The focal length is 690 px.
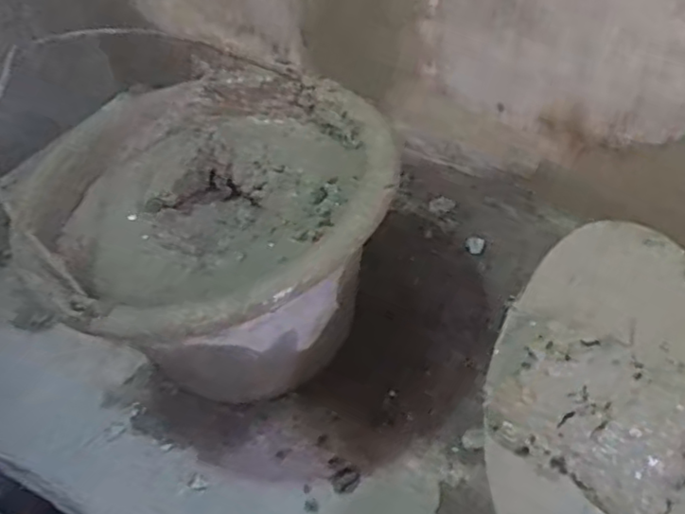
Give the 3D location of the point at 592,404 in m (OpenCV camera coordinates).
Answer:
(0.111, 0.065, 0.300)

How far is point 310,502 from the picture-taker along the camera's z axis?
47.7 centimetres

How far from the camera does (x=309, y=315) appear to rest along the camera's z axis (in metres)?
0.46

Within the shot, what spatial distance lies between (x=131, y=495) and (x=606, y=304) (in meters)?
0.35

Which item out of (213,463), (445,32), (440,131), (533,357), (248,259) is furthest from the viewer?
(440,131)

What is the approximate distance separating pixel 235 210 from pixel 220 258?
0.06m

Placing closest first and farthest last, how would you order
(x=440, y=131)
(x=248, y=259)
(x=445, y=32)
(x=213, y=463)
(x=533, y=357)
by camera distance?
(x=533, y=357) → (x=248, y=259) → (x=213, y=463) → (x=445, y=32) → (x=440, y=131)

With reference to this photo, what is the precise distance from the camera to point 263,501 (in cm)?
48.2

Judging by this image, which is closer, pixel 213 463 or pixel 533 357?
pixel 533 357

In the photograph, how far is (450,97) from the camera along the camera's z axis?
616 mm

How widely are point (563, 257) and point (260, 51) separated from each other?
45.8 centimetres

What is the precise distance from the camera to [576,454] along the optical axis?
30.0cm

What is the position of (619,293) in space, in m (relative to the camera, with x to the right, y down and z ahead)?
(0.136, 0.018, 0.330)

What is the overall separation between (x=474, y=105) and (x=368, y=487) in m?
0.33

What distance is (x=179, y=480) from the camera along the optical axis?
1.633ft

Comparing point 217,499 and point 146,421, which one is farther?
point 146,421

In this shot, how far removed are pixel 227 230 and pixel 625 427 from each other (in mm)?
305

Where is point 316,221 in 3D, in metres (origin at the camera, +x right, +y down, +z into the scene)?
(-0.017, -0.025, 0.484)

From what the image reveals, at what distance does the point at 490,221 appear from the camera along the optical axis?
2.052ft

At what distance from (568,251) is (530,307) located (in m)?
0.04

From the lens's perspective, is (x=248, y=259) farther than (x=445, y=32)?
No

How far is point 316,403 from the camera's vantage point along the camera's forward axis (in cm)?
52.7

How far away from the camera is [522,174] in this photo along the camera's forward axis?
23.73 inches
